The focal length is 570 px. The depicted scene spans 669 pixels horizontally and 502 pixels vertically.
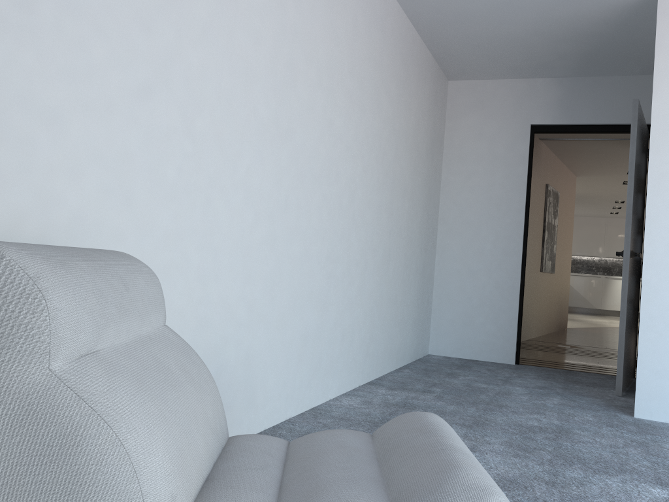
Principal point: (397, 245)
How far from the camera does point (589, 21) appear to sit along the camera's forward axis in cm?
388

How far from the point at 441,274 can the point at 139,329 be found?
4.18m

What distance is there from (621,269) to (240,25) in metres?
14.4

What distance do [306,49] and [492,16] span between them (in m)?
1.79

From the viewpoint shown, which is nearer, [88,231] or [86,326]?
[86,326]

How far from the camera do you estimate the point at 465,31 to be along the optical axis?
418cm

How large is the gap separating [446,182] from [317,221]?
2.55 metres

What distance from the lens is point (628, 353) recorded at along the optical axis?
163 inches

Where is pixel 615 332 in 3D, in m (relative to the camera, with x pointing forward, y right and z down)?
(9.34, 3.54, 1.42)

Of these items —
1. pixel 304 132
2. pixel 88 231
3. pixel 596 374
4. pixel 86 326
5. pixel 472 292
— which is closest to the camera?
pixel 86 326

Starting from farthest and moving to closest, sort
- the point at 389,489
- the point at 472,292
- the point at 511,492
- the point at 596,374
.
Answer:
the point at 472,292 → the point at 596,374 → the point at 511,492 → the point at 389,489

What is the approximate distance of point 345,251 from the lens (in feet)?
10.6

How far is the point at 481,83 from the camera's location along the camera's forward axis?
518cm

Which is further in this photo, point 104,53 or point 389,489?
point 104,53

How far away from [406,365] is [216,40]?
3.05 metres

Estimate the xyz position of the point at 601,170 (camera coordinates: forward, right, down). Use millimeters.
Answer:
(8814, 3125, -1150)

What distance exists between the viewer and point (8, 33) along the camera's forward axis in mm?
1293

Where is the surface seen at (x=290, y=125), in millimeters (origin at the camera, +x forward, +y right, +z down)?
(2537, -473, -530)

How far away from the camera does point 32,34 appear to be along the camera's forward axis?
1.35 meters

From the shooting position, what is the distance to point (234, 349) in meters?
2.23

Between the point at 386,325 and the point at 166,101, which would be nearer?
the point at 166,101

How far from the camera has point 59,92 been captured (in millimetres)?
1427

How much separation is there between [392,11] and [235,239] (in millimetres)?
2214
